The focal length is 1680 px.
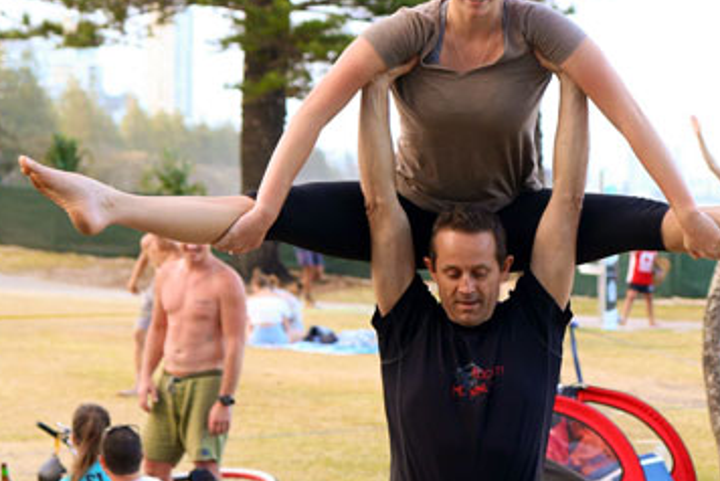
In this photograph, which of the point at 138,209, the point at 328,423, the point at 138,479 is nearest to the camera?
the point at 138,209

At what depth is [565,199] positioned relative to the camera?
4.23m

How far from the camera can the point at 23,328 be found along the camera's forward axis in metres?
23.2

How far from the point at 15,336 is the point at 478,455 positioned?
18.4 metres

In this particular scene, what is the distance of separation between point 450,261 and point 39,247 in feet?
130

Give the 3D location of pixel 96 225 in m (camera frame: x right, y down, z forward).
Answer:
(-0.58, -0.03, 3.78)

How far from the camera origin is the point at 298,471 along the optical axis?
12.0 metres

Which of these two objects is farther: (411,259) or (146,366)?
(146,366)

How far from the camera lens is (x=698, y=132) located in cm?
1039

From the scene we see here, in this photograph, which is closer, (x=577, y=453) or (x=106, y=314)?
(x=577, y=453)

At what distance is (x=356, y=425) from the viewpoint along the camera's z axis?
14549 mm

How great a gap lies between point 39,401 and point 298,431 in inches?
114

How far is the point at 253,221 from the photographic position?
400 centimetres

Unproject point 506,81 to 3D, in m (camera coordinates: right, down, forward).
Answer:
(0.36, -0.39, 4.13)

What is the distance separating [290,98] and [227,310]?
74.9 feet

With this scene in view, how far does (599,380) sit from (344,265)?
1772 cm

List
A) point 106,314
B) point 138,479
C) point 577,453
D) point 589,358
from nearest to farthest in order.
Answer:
1. point 138,479
2. point 577,453
3. point 589,358
4. point 106,314

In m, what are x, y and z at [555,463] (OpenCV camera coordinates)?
(1.01, 1.15, 8.65)

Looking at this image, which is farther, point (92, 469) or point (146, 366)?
point (146, 366)

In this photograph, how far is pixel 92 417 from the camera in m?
7.70

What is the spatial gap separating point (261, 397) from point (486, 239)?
486 inches

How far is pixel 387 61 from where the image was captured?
13.2 ft

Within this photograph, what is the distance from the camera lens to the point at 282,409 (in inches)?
610
